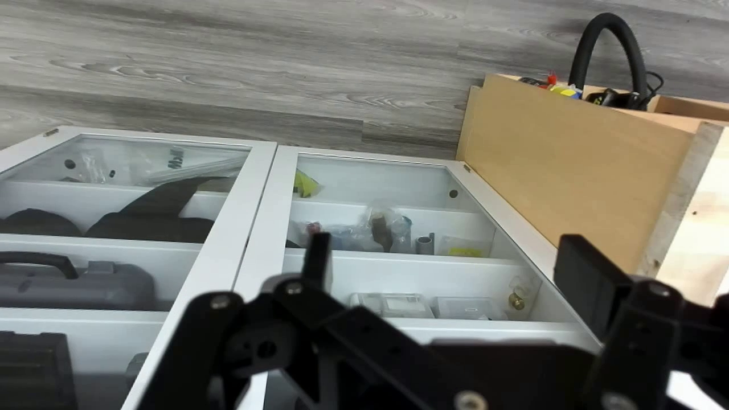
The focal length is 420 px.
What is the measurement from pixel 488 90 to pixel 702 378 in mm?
1262

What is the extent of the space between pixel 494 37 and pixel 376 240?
0.821 metres

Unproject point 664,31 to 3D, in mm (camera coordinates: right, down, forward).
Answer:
(1029, -604, 1446)

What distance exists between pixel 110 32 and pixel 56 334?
39.61 inches

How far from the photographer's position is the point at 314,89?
136.4 centimetres

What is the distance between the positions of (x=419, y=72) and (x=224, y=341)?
54.68 inches

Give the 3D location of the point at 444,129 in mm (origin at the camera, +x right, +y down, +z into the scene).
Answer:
(274, -268, 1472)

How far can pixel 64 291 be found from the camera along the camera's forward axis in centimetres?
68.3

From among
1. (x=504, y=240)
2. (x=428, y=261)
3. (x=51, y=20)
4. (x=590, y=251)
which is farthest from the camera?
(x=51, y=20)

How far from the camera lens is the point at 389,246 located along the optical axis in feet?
3.432

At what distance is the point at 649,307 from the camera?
0.354 ft

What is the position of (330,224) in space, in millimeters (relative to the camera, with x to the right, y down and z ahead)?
(-91, 48, 1062)

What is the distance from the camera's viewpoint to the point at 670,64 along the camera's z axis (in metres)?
1.498

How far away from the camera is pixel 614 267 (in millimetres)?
130

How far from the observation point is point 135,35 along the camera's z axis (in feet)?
4.079

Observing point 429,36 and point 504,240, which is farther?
point 429,36

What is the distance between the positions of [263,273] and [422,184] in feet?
2.762

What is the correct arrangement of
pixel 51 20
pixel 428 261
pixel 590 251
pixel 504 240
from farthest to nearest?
1. pixel 51 20
2. pixel 504 240
3. pixel 428 261
4. pixel 590 251

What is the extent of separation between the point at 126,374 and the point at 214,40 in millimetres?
1002

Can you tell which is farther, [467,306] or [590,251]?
[467,306]

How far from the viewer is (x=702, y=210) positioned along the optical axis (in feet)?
1.884

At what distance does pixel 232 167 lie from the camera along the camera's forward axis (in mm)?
1243

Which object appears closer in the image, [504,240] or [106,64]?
[504,240]
